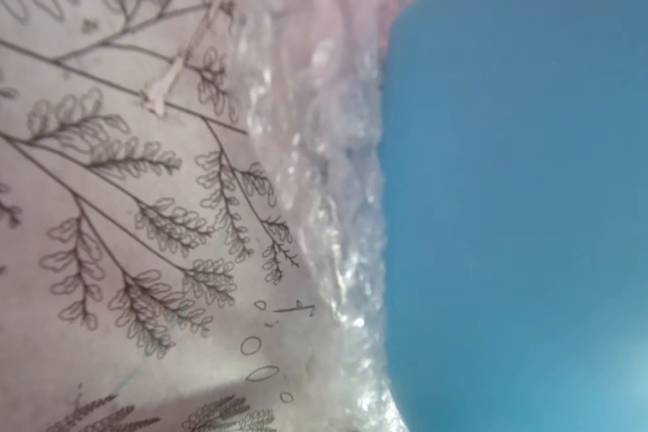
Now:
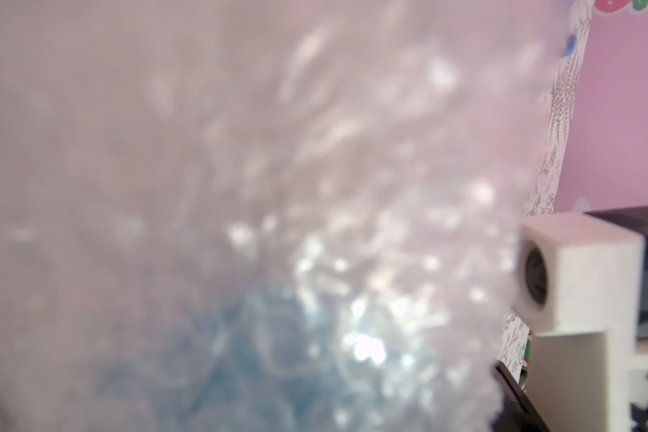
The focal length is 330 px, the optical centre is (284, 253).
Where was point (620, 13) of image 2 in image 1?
out of view
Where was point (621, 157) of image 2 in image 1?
out of view
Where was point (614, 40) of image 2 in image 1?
out of view
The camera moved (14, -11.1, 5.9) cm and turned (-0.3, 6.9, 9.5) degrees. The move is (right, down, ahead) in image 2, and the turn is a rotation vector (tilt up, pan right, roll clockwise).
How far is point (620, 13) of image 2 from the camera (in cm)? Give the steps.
Match in image 1: out of view, so can't triangulate
Depth ≈ 40.6 cm
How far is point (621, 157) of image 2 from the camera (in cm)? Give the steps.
Match in image 1: out of view, so can't triangulate
Depth ≈ 42.1 cm
